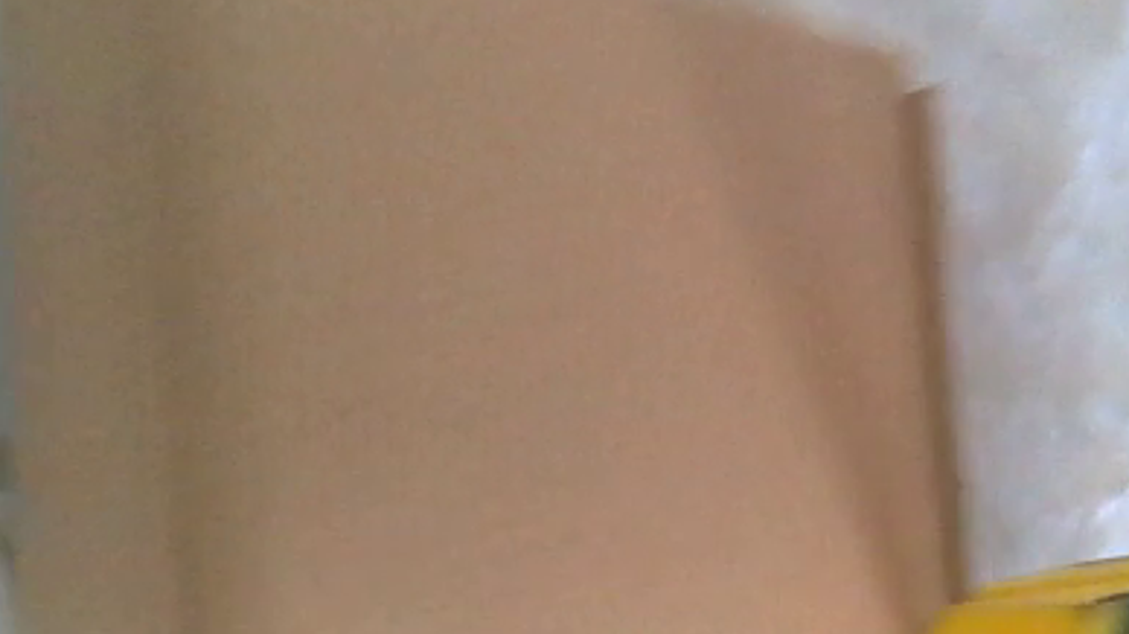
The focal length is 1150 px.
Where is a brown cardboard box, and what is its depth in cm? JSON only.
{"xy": [487, 475], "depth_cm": 14.5}
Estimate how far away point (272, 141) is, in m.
0.128
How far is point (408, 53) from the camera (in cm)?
14.0
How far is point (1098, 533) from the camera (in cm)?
35.0
